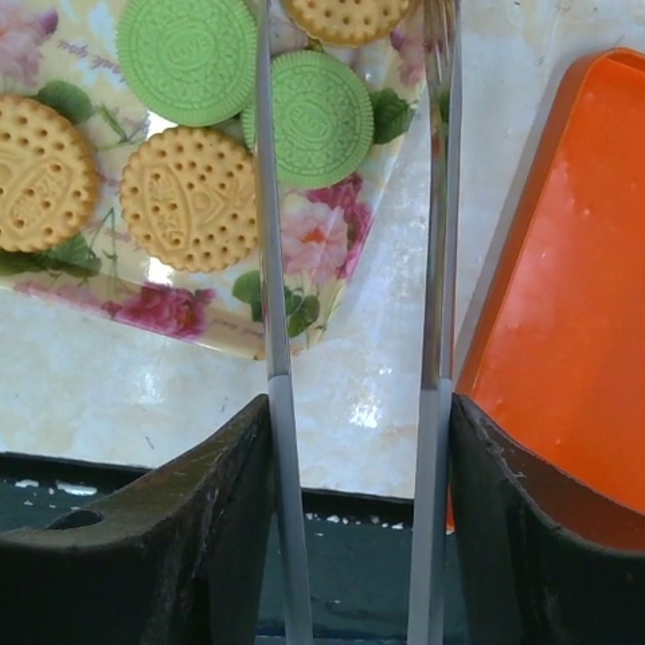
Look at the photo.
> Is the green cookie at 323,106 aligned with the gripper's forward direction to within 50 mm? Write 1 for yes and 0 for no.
1
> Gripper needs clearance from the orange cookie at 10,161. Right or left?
Right
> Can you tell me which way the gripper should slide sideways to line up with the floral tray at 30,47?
Left
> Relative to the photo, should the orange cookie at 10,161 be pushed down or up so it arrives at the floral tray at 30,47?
Up
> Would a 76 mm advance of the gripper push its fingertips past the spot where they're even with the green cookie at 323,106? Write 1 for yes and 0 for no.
0
